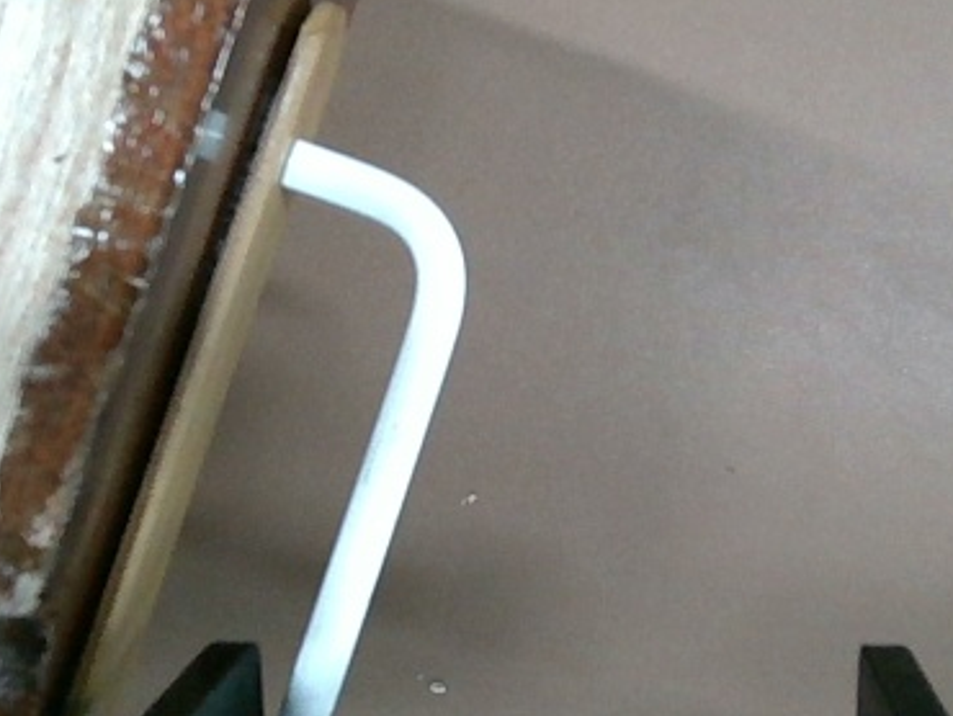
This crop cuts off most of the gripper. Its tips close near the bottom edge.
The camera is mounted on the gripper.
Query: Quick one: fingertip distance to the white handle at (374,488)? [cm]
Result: Close to 5.3 cm.
